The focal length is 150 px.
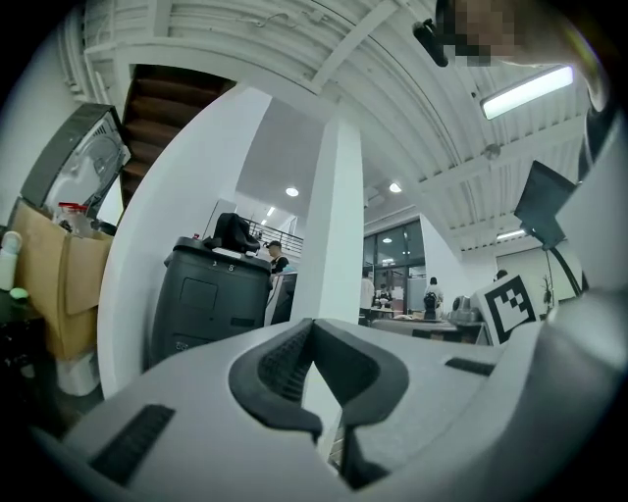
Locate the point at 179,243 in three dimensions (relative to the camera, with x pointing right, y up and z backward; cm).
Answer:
(-57.5, 2.1, -50.3)

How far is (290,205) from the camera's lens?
6668 mm

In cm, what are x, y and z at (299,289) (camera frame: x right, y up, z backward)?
(-6.4, -19.2, -66.6)

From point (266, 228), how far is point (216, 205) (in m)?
5.100

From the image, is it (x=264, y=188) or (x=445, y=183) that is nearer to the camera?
(x=445, y=183)

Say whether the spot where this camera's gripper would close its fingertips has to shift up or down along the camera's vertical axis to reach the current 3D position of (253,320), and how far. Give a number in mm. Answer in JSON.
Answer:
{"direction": "down", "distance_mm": 301}

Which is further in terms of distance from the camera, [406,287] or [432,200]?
[406,287]

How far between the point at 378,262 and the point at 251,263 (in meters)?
6.957

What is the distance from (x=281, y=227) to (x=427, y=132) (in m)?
6.677

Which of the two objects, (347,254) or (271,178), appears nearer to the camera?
(347,254)

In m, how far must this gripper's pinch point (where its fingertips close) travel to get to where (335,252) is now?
0.476

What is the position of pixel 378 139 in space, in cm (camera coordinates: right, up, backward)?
(65.4, 110.3, -122.3)

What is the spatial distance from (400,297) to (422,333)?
6.414 meters

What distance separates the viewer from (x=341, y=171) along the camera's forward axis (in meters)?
0.722

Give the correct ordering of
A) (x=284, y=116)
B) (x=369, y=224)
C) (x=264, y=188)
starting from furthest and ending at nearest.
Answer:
(x=369, y=224) > (x=264, y=188) > (x=284, y=116)

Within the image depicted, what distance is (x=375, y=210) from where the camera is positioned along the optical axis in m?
6.218

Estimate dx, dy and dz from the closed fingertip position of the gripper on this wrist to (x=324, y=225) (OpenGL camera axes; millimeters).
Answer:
(39, 156, -524)

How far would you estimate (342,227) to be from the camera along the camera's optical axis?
630mm

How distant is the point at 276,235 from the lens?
701.8cm

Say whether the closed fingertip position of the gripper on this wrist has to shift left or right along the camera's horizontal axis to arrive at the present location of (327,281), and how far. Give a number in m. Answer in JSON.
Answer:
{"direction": "right", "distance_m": 0.042}

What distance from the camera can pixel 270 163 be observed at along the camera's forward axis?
4566mm

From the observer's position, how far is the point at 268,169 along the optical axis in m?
4.808

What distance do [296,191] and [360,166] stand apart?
538.1cm

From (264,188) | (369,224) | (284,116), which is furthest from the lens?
(369,224)

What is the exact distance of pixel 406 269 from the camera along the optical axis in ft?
17.778

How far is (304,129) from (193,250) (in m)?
4.401

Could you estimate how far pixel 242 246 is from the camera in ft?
2.476
